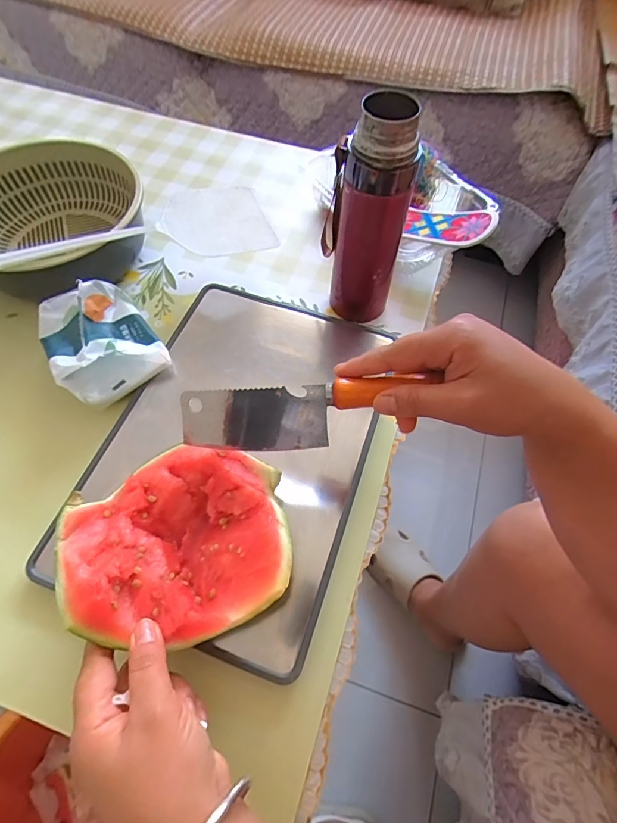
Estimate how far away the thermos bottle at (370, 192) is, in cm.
41.9
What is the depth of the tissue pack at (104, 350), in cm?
43.3
